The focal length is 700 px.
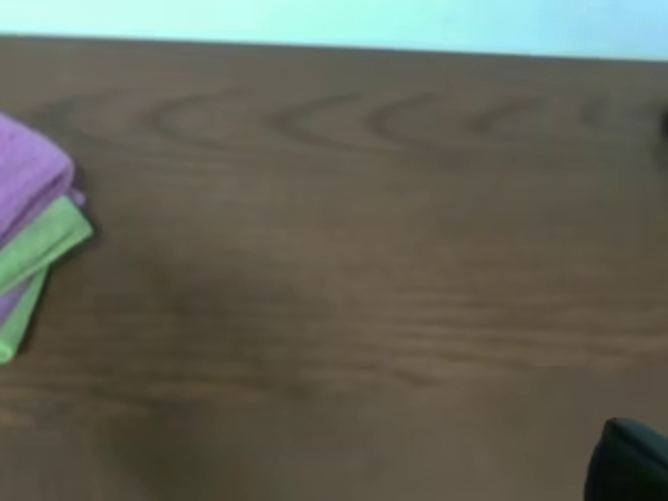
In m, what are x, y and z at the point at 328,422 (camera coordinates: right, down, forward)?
(-0.005, 0.114, 0.472)

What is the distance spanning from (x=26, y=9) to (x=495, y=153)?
1.484 feet

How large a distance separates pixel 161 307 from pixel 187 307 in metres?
0.018

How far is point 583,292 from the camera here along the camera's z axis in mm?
600

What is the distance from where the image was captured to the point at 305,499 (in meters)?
0.439

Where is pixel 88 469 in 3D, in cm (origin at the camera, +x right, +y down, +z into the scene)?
(-14.7, 13.1, 40.9)

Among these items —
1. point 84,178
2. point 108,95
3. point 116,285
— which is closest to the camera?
point 116,285

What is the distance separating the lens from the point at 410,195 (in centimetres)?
60.5

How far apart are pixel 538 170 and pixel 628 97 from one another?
0.627ft

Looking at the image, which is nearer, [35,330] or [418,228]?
[35,330]

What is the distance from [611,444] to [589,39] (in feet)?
2.654

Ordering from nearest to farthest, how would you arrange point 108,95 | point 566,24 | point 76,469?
point 76,469 < point 108,95 < point 566,24

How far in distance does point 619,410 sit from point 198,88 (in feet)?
1.397

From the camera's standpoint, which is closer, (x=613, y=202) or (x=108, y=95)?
(x=108, y=95)

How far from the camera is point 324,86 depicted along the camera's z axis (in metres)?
0.653

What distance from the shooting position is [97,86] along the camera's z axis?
57.4 cm

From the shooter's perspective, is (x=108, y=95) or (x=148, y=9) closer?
(x=108, y=95)

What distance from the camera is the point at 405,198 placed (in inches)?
23.71

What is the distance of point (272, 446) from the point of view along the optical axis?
1.481 ft

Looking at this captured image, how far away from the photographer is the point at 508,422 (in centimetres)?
51.1

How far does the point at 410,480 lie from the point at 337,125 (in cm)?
31.1

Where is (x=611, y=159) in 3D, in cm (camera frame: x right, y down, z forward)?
(27.0, -9.1, 70.9)

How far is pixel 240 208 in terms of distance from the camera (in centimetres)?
54.7
